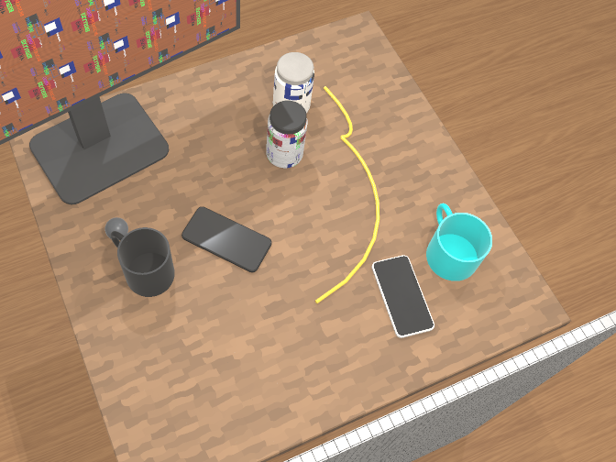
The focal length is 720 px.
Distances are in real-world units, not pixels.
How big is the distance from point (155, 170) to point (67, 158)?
16.2cm

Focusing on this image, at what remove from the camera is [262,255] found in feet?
4.11

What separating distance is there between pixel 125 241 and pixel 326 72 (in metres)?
0.56

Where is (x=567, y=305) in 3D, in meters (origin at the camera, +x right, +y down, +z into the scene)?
(0.741, 0.213, 2.111)

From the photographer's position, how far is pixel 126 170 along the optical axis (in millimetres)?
1302

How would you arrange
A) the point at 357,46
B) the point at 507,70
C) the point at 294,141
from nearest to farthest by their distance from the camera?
the point at 294,141
the point at 357,46
the point at 507,70

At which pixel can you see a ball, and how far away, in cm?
[116, 226], 121.9 cm

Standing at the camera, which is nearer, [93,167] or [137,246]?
[137,246]

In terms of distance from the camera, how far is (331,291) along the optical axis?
4.049 ft

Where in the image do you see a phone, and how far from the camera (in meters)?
[226, 239], 1.259 meters

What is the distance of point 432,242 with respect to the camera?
125.0 cm

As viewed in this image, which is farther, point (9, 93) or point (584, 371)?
point (584, 371)

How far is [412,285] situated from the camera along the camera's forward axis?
1.25m

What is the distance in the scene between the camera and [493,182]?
227.7 cm

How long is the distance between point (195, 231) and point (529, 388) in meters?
0.71

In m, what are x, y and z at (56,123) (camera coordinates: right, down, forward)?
(-0.477, -0.204, 1.347)

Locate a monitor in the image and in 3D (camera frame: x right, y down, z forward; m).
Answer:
(22, 80), at (-0.431, -0.228, 1.070)

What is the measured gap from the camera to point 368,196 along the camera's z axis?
4.367 ft

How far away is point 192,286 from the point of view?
1224 mm

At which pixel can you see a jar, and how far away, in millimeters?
(286,134), 1243 millimeters

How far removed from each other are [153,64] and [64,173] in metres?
0.26
